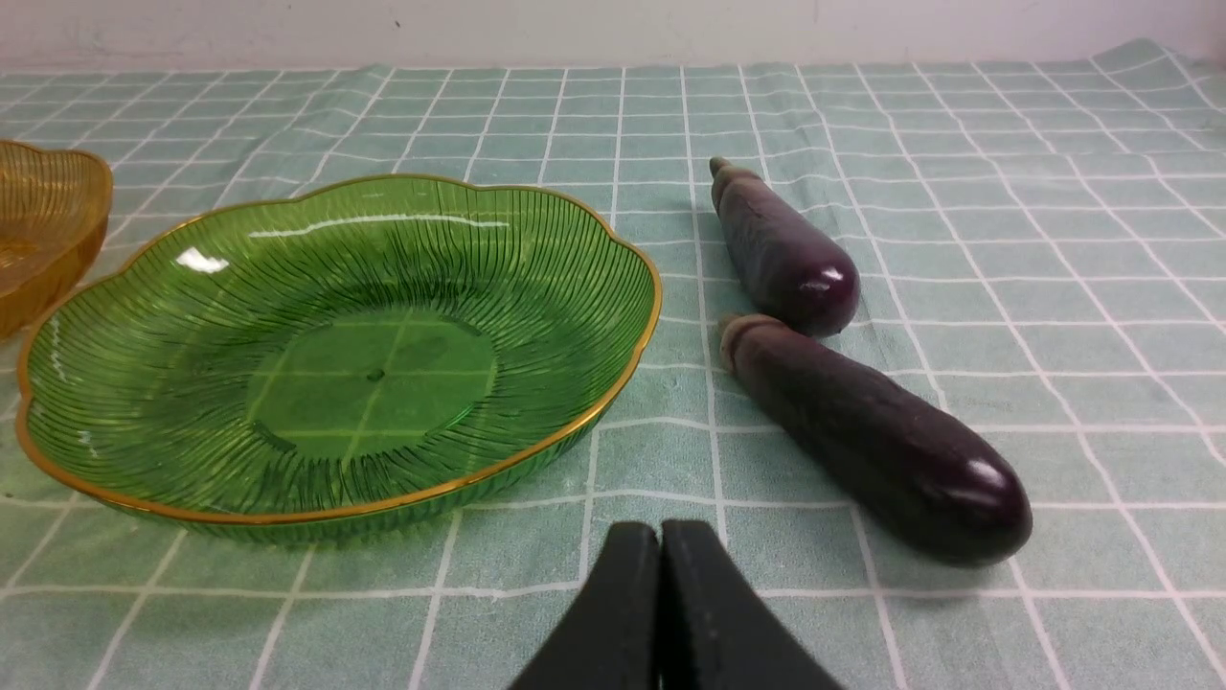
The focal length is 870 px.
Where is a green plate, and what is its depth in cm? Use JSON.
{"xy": [335, 356], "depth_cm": 40.3}
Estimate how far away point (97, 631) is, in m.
0.281
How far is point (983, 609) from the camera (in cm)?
28.0
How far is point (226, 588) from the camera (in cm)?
29.5
